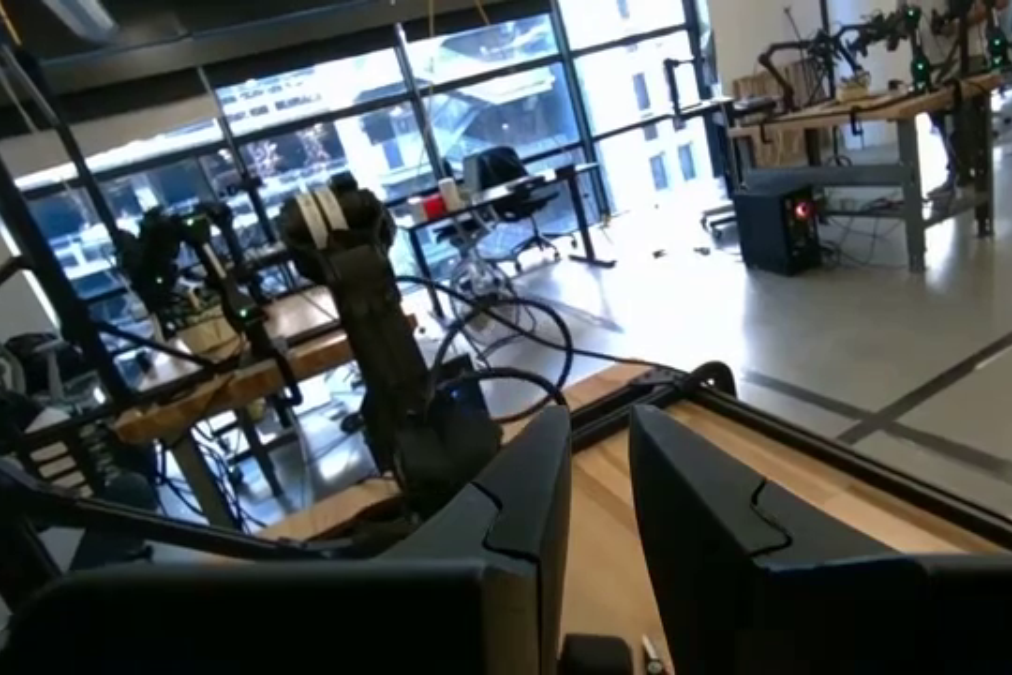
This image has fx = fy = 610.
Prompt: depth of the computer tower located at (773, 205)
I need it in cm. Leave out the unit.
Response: 343.4

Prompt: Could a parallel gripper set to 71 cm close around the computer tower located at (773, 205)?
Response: Yes.

